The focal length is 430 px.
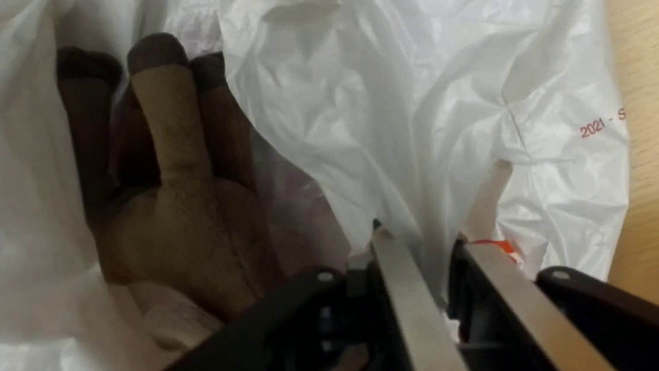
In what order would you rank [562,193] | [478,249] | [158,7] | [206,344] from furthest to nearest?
[158,7], [562,193], [478,249], [206,344]

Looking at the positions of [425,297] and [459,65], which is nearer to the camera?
[425,297]

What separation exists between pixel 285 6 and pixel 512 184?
0.373 ft

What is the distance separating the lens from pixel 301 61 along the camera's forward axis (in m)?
0.147

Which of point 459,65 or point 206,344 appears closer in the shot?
point 206,344

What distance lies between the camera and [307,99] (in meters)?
0.148

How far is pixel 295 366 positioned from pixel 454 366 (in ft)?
0.147

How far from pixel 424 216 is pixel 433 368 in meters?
0.066

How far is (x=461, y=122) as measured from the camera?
135 millimetres

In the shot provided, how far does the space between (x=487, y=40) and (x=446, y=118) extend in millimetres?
30

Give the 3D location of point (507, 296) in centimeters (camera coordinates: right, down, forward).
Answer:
(4.3, 2.7, 10.4)

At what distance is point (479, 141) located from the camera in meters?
0.134

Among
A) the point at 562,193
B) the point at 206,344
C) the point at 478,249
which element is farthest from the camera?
the point at 562,193

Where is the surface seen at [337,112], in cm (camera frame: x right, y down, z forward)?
(0.3, -2.4, 14.5)

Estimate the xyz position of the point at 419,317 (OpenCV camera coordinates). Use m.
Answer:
(0.020, 0.029, 0.094)

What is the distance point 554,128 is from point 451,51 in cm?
6.5

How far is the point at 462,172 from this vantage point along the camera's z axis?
0.135 metres

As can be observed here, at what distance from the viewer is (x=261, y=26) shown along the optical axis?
0.150 meters

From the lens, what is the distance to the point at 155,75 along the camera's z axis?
0.174 meters

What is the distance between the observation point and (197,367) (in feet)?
0.272

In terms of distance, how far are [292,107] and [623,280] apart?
0.220m

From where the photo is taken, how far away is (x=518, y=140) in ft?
0.574

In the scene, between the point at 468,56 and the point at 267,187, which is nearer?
the point at 468,56
